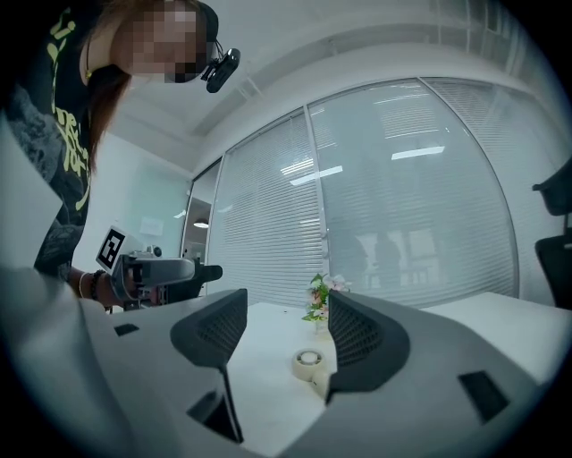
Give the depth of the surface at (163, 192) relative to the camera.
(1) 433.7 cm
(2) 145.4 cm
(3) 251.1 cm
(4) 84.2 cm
2
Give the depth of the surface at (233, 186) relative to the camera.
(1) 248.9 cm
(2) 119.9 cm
2
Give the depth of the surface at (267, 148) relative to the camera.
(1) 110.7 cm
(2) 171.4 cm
1
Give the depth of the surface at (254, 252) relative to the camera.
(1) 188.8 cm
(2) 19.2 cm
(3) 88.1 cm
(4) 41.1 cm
3
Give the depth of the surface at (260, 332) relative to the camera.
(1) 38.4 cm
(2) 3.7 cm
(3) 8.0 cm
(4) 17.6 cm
1
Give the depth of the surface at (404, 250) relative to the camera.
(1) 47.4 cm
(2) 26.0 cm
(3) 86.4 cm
1
